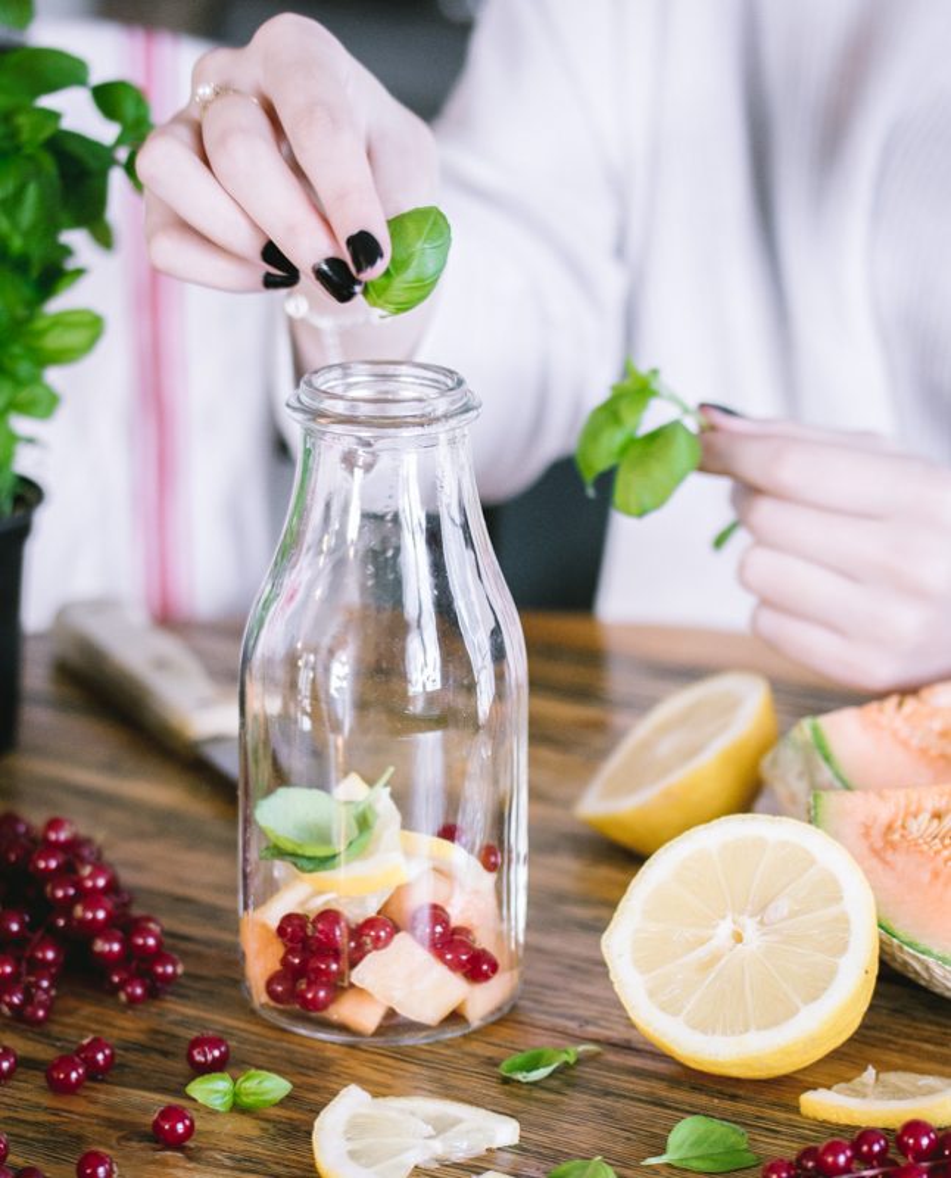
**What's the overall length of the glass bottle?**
6.7 inches

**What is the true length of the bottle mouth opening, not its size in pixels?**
1.8 inches

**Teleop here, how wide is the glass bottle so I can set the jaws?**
2.7 inches

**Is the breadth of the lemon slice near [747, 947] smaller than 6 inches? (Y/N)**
Y

